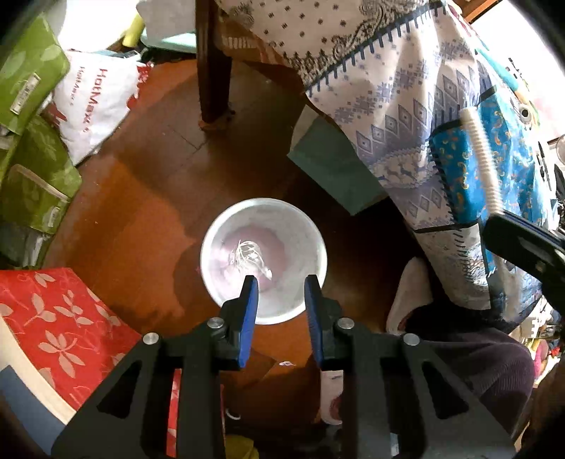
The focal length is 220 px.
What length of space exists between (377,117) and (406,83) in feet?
0.147

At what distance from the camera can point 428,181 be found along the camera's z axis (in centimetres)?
19.4

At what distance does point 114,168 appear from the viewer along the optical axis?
421 millimetres

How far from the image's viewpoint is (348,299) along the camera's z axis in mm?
538

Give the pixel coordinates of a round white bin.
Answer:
(263,261)

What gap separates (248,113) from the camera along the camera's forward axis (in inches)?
20.99

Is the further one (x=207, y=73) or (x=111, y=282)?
(x=111, y=282)

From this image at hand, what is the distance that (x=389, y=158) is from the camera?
0.198m

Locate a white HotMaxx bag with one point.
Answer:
[95, 99]

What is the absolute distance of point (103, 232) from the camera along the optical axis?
39.9 centimetres

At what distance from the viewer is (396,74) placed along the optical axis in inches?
5.03

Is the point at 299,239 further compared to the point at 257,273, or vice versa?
the point at 257,273

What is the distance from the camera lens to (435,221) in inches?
8.64

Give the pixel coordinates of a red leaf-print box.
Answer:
(63, 328)

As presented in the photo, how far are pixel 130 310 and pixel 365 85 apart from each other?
23.36 inches

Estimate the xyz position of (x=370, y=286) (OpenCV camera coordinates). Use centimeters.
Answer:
(24.5, 16.4, 56.0)

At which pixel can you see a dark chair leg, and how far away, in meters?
(212,70), 0.308 meters

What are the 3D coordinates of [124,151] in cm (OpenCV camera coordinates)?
(-41.7, -19.9, 43.2)

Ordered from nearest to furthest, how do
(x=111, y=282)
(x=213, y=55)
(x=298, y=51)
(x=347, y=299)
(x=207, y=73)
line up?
(x=298, y=51), (x=213, y=55), (x=207, y=73), (x=111, y=282), (x=347, y=299)

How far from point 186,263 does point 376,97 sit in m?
0.465

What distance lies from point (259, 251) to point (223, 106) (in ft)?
1.191
